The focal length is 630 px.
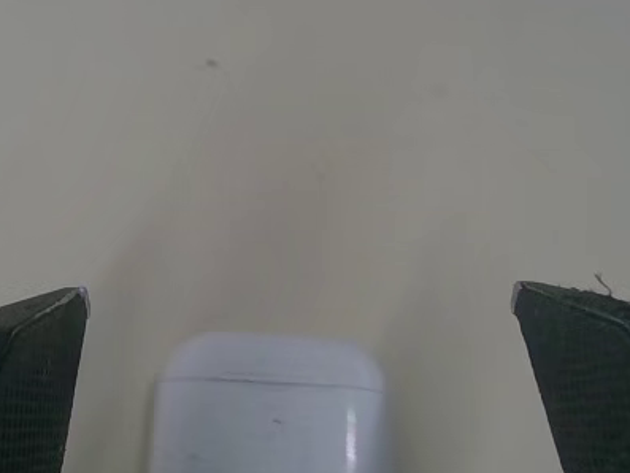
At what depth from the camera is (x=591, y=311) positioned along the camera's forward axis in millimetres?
85

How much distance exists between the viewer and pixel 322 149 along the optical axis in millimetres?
188

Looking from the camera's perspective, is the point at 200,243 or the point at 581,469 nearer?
the point at 581,469

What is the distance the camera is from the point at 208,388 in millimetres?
137

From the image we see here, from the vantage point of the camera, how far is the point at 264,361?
0.469 feet

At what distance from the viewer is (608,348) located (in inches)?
3.09

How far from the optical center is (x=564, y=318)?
91 millimetres

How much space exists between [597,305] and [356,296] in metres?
0.076

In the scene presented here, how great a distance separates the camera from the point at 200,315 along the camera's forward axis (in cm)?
14.9

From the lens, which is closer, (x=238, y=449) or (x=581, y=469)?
(x=581, y=469)

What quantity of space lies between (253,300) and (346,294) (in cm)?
2.3

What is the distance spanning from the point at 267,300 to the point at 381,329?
0.028 metres

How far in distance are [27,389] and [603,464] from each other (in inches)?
2.84

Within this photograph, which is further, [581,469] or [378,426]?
[378,426]

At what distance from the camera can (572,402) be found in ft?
0.289

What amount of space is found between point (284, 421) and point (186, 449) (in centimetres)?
2.2

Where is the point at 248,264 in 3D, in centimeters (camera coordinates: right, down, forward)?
(-1.7, 0.7, 16.0)

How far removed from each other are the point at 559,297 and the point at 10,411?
2.97 inches

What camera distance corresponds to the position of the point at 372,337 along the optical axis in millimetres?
150

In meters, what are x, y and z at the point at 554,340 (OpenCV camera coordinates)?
(0.035, 0.015, 0.094)

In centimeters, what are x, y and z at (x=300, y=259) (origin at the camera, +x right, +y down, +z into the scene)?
(-0.4, 0.6, 16.3)
